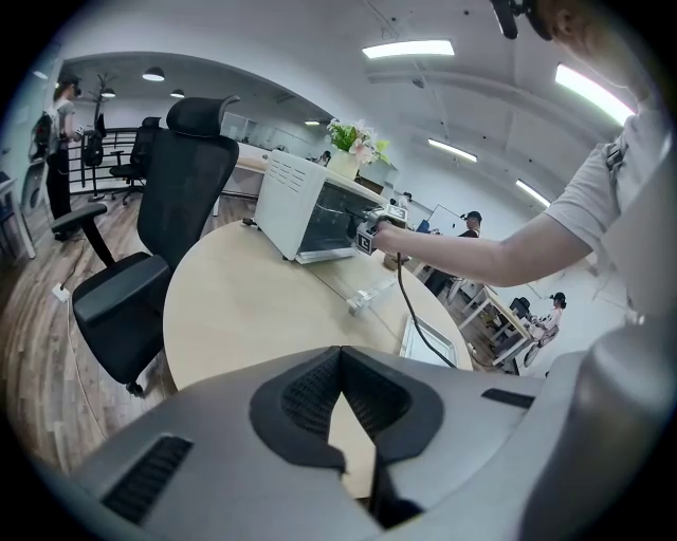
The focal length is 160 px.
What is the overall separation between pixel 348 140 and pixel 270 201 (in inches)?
11.75

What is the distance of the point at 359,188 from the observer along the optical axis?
0.431 metres

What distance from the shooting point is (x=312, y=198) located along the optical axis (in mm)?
351

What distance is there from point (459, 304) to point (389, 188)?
4103 millimetres

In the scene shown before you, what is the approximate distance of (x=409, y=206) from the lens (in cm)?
454.2

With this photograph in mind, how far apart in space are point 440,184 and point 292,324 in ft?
17.498

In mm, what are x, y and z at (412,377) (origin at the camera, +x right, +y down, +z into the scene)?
(34, 50, 63)

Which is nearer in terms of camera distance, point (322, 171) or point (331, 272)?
point (322, 171)

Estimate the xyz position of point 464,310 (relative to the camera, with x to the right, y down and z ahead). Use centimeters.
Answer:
(278.6, 86.8, 294.5)

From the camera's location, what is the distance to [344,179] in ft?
1.208

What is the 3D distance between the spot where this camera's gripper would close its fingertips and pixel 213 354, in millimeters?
225

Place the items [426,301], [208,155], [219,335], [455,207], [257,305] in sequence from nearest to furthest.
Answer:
[219,335], [257,305], [208,155], [426,301], [455,207]

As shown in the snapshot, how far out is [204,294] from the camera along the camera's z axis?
254 millimetres

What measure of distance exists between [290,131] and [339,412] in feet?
17.225

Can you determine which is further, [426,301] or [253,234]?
[426,301]

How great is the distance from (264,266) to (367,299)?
0.916 feet

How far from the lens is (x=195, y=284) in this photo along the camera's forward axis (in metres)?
0.256

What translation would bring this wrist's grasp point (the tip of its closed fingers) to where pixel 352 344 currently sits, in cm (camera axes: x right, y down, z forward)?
(2.1, 10.7, 21.5)

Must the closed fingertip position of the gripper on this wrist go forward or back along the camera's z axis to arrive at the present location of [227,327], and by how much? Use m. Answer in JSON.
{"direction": "forward", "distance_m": 0.124}

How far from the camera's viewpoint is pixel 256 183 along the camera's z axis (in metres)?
2.586

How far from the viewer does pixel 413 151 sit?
4.084 m

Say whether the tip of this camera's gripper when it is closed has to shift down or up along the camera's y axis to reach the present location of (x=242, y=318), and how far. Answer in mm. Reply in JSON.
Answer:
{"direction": "down", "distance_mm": 34}

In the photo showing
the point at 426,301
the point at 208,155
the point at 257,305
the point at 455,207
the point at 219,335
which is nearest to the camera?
the point at 219,335

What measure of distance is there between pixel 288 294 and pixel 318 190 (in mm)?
253

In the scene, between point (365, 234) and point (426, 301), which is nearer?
point (365, 234)

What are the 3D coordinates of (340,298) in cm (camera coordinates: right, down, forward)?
(0.3, 7.5, 43.0)

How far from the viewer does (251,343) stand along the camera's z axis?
9.17 inches
